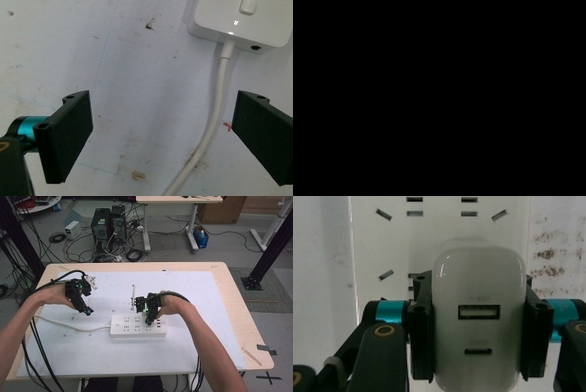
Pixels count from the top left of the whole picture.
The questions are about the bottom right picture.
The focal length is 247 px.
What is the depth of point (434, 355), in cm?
8.7
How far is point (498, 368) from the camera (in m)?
0.09
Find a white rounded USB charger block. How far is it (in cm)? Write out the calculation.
Pixel: (479, 326)
Edge pixels: (434, 320), (522, 320)
Apparent span = 522 - 434 = 88 px
True span ≈ 3.0 cm
Depth = focal length * true span / apparent span = 247 * 3.0 / 88 = 8.4 cm
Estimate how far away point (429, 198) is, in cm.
11.3
